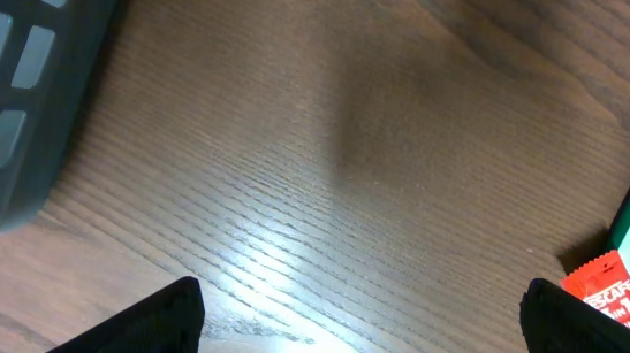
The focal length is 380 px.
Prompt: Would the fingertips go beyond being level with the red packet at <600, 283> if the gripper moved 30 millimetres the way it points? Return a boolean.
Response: False

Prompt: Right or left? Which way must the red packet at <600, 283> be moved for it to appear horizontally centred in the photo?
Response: Left

